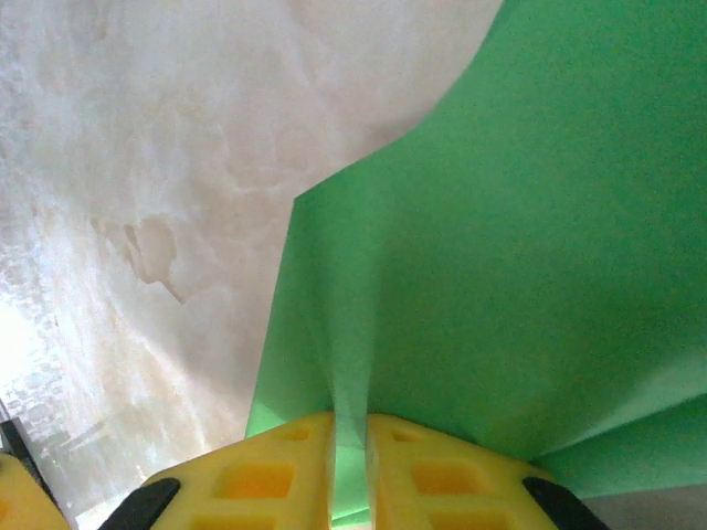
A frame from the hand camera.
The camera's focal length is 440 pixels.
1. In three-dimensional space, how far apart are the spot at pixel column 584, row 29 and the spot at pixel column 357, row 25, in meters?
Approx. 0.040 meters.
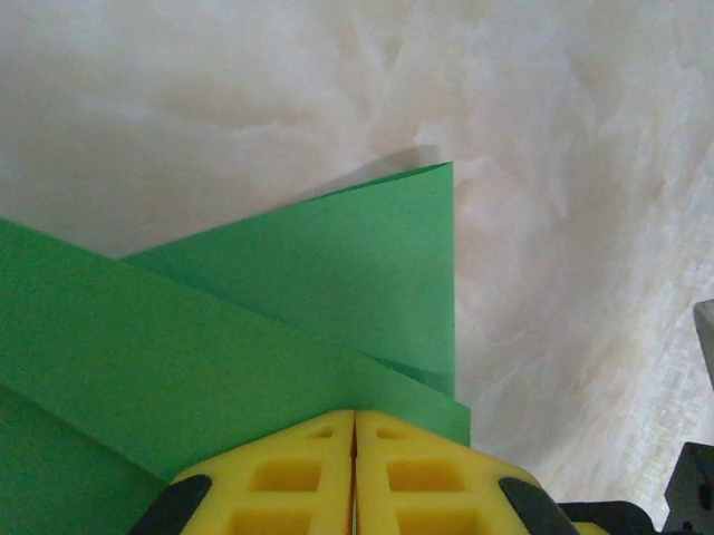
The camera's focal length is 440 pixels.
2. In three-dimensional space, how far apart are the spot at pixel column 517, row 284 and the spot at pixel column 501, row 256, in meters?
Approx. 0.014 meters.
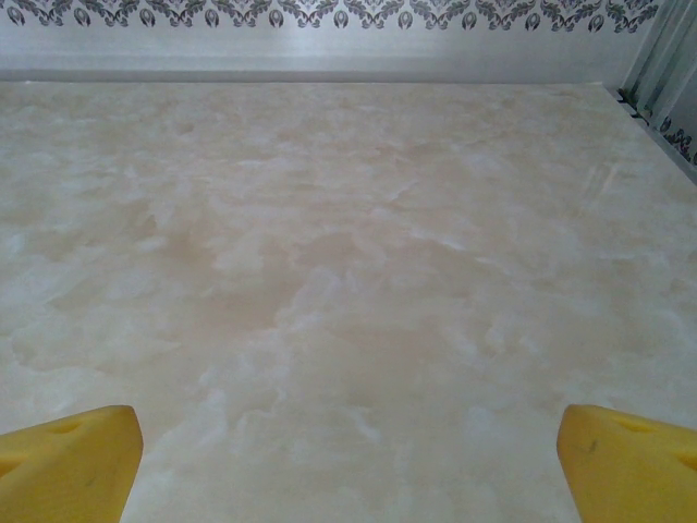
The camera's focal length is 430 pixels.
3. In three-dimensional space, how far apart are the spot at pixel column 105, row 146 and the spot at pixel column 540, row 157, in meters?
Approx. 0.327 meters.
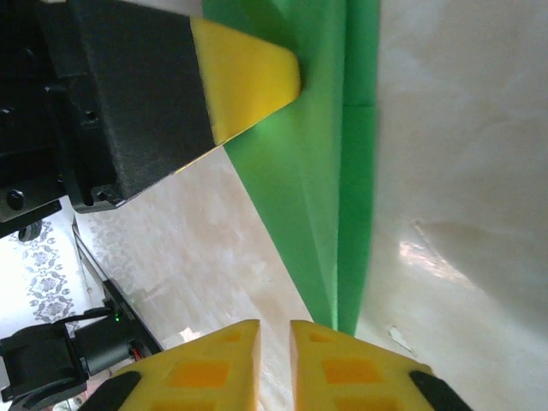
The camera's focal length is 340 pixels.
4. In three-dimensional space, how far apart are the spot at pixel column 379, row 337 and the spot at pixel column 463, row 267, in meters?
Approx. 0.047 meters.
